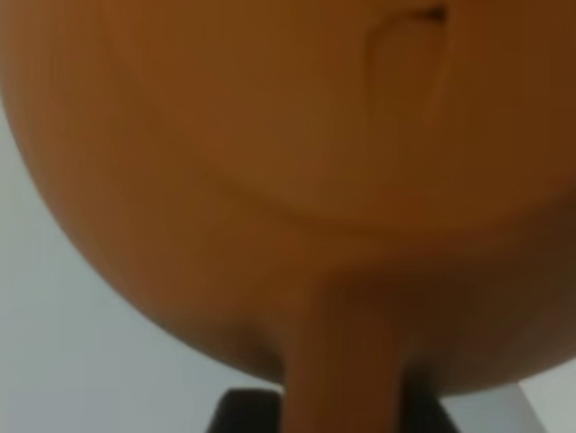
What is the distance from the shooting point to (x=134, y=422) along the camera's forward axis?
0.333 m

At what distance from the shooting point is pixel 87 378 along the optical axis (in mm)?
328

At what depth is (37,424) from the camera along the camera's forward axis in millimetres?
333

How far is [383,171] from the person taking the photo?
0.095 m

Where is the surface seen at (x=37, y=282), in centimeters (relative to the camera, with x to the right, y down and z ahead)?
(-6.8, 1.8, 32.0)

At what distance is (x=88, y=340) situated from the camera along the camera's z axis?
32.5cm

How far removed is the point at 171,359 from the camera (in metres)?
0.331

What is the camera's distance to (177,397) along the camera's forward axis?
1.093ft

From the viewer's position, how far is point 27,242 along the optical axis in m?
0.317

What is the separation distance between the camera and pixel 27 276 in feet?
1.049
